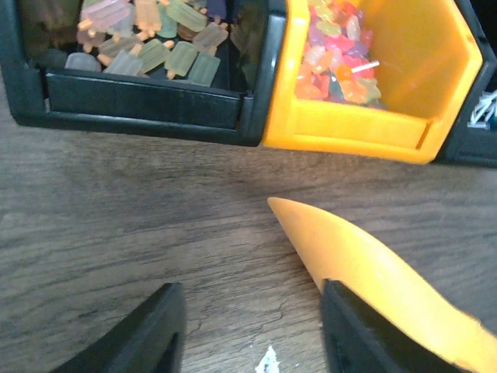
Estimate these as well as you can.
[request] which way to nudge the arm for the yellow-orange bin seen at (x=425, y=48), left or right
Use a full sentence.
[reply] The lateral correction needed for the yellow-orange bin seen at (x=425, y=48) is to the right.
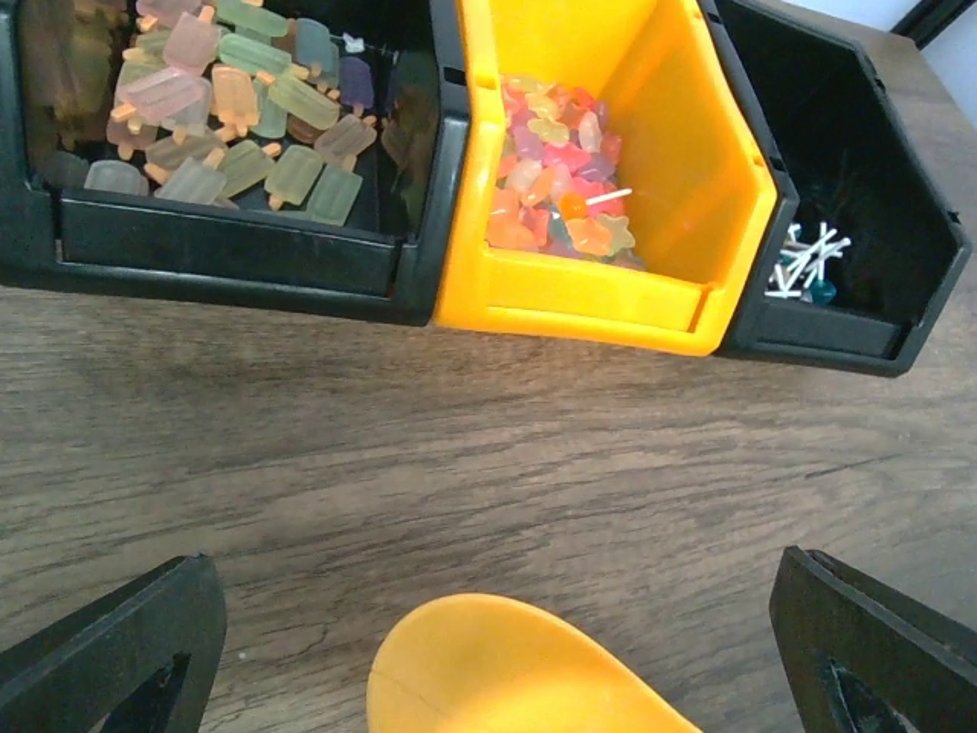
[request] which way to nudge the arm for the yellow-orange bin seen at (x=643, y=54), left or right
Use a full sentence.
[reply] The lateral correction needed for the yellow-orange bin seen at (x=643, y=54) is to the right.
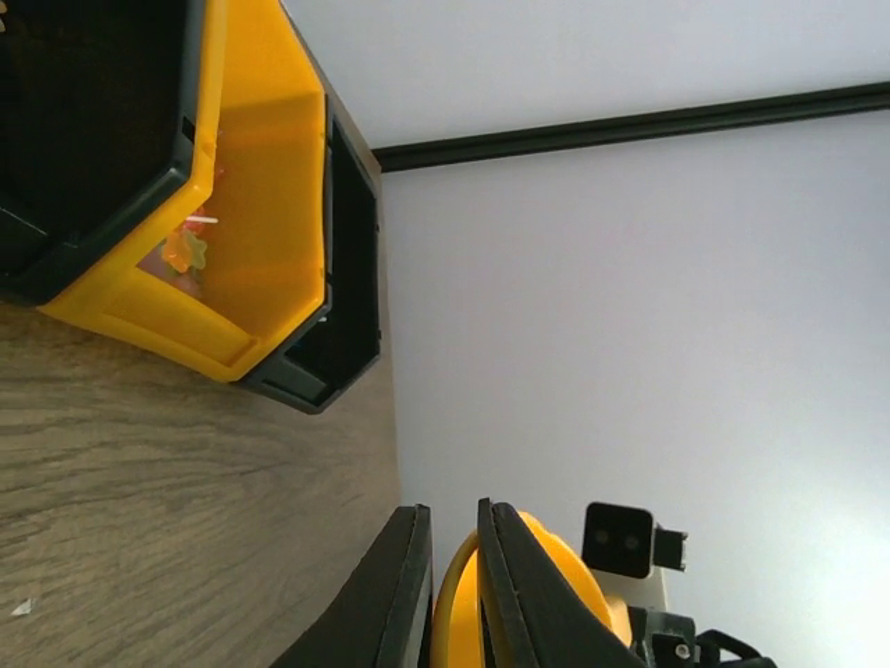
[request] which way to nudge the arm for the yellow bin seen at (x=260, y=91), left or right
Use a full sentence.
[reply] The lateral correction needed for the yellow bin seen at (x=260, y=91) is to the left.
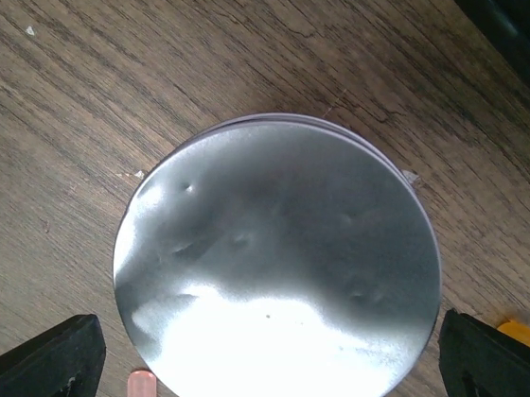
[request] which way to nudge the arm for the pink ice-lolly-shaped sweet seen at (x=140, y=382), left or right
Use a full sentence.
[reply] The lateral correction needed for the pink ice-lolly-shaped sweet seen at (x=140, y=382) is to the left.
